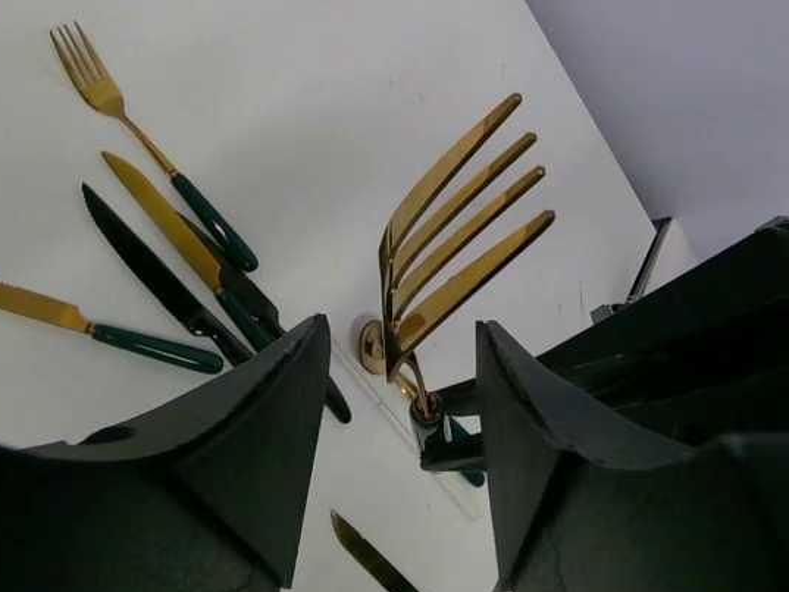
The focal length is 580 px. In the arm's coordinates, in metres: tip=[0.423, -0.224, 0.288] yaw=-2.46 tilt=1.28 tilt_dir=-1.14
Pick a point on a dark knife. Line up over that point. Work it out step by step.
Dark knife: at (141, 260)
Spot straight below the gripper: (131, 389)
Offset right in the picture ≈ -0.007 m
Offset up in the picture ≈ 0.080 m
Picture right, in the arm's axes = (cos(yaw), sin(yaw)) = (cos(-2.46), sin(-2.46)) = (-0.777, -0.630)
Picture up, in the arm's axes = (-sin(yaw), cos(yaw)) = (0.630, -0.777)
Move = offset right * picture right + offset up * picture up = -0.007 * (-0.777, -0.630) + 0.080 * (0.630, -0.777) = (0.056, -0.058) m
Goal = tip + move = (0.423, -0.224) + (0.056, -0.058) = (0.479, -0.282) m
Distance to move = sqrt(0.056^2 + (-0.058)^2) = 0.081 m
Lined up already (within 0.02 m)? 0.081 >= 0.02, so no
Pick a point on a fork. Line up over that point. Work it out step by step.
Fork: at (90, 77)
Spot straight below the gripper: (131, 389)
Offset right in the picture ≈ -0.058 m
Offset up in the picture ≈ 0.194 m
Picture right, in the arm's axes = (cos(yaw), sin(yaw)) = (cos(-2.46), sin(-2.46)) = (-0.777, -0.630)
Picture up, in the arm's axes = (-sin(yaw), cos(yaw)) = (0.630, -0.777)
Move = offset right * picture right + offset up * picture up = -0.058 * (-0.777, -0.630) + 0.194 * (0.630, -0.777) = (0.167, -0.114) m
Goal = tip + move = (0.423, -0.224) + (0.167, -0.114) = (0.590, -0.338) m
Distance to move = sqrt(0.167^2 + (-0.114)^2) = 0.202 m
Lined up already (within 0.02 m)? 0.202 >= 0.02, so no
